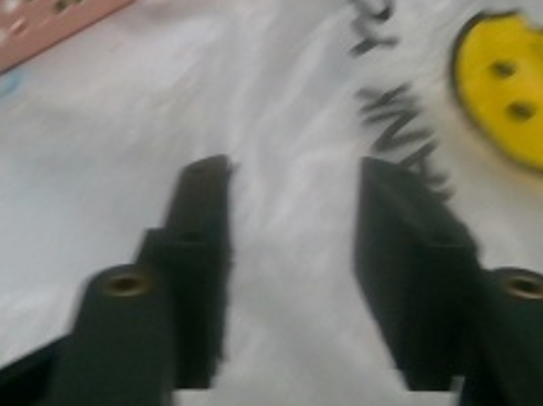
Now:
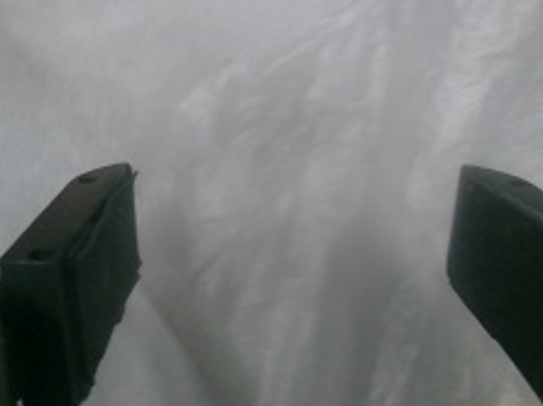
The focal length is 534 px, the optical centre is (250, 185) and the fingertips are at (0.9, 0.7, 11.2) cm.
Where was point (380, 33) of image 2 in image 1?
[220, 64]
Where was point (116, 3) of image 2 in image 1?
[92, 83]
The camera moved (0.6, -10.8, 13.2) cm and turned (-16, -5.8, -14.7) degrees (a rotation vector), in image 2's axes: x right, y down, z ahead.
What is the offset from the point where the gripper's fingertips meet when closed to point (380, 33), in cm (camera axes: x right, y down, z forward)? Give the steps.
Match in image 1: (220, 64)
Lens distortion: small
Corrected for the turn = (220, 64) rotated by (16, 5.8, 14.7) degrees = (330, -104)
Shift in y = -104 − 33 = -137 px
Pixels from centre = -104 − 185 = -289 px
Depth = (focal length × move down − pixels from centre × move ahead) ÷ shift = (534 × (-10.8) − (-289) × 13.2) ÷ (-137) = (-5767.2 − (-3814.8)) ÷ (-137) = -1952.4 ÷ (-137) = 14.3 cm
Right of the camera = (x − centre x) × depth ÷ focal length = (380 − 250) × 14.3 ÷ 534 = 3.5 cm
Down from the camera = (y − centre y) × depth ÷ focal length = (33 − 185) × 14.3 ÷ 534 = -4.1 cm
From the fingertips = (right, down, depth) − fingertips = (3.5, -4.1, 14.3) − (0.9, 0.7, 11.2) = (2.6, -4.8, 3.1) cm
Would closing now pinch that exact spot? no
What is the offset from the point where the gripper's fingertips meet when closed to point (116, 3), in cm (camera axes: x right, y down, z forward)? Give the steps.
Match in image 1: (92, 83)
Lens distortion: small
Corrected for the turn = (92, 83) rotated by (16, 5.8, 14.7) degrees = (189, -114)
Shift in y = -114 − 3 = -117 px
Pixels from centre = -114 − 185 = -299 px
Depth = (focal length × move down − pixels from centre × move ahead) ÷ shift = (534 × (-10.8) − (-299) × 13.2) ÷ (-117) = (-5767.2 − (-3946.8)) ÷ (-117) = -1820.4 ÷ (-117) = 15.6 cm
Right of the camera = (x − centre x) × depth ÷ focal length = (116 − 250) × 15.6 ÷ 534 = -3.9 cm
Down from the camera = (y − centre y) × depth ÷ focal length = (3 − 185) × 15.6 ÷ 534 = -5.3 cm
From the fingertips = (right, down, depth) − fingertips = (-3.9, -5.3, 15.6) − (0.9, 0.7, 11.2) = (-4.8, -6.0, 4.4) cm
Would closing now pinch that exact spot? no
